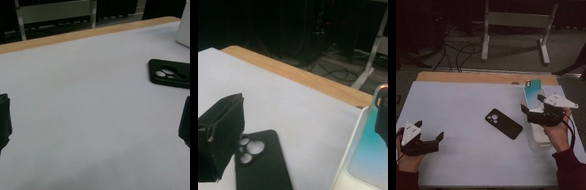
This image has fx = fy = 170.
Operator: Looking at this photo, is the surface at (106,32) or the surface at (53,91) farther from where the picture was taken?
a) the surface at (106,32)
b) the surface at (53,91)
Robot: a
Operator: Judge whether the surface at (141,13) lies more than 70in away from the camera.
a) Yes
b) No
Robot: a
Operator: How far is the surface at (42,130) from me, looking through this camera?
a) 5.7in
b) 3.7in
c) 8.7in
d) 13.4in
Robot: c
Operator: Compare the depth of the surface at (77,67) and the surface at (112,148); which is closer to the camera?
a) the surface at (77,67)
b) the surface at (112,148)
Robot: b
Operator: distance camera the surface at (98,71)
a) 13.2in
b) 54.8in
c) 111.7in
d) 26.9in
Robot: a
Operator: Next, the distance between the surface at (42,130) and the surface at (77,67).
a) 11.5in
b) 21.0in
c) 6.3in
d) 38.6in
Robot: c
